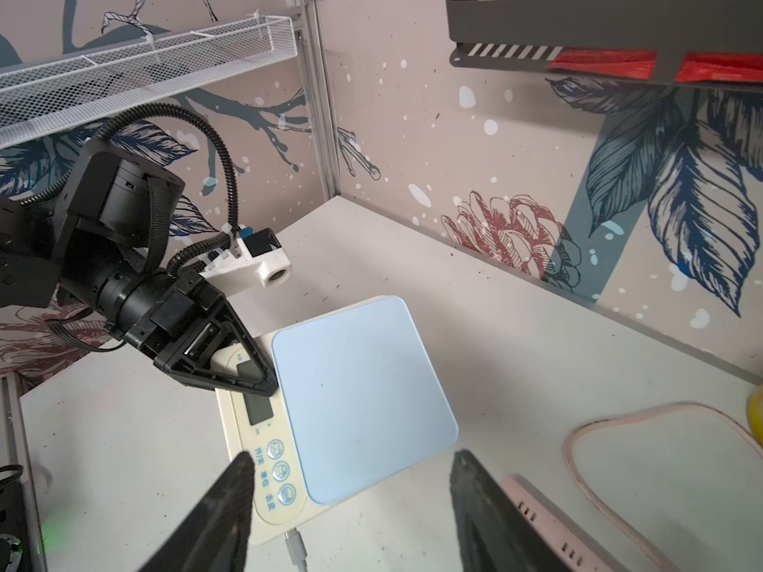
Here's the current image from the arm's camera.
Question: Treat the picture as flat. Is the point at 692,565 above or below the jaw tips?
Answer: In the picture, the point at 692,565 is below the jaw tips.

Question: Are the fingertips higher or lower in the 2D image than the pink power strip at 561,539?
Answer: In the 2D image, the fingertips appear higher than the pink power strip at 561,539.

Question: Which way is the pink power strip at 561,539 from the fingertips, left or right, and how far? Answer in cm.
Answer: About 19.2 centimeters right, I think.

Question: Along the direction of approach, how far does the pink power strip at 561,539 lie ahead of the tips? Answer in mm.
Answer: That'd be 105 millimeters.

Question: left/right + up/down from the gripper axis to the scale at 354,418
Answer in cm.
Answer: Move 0.1 centimeters right and 10.2 centimeters down.

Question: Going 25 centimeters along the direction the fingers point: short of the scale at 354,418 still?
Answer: no

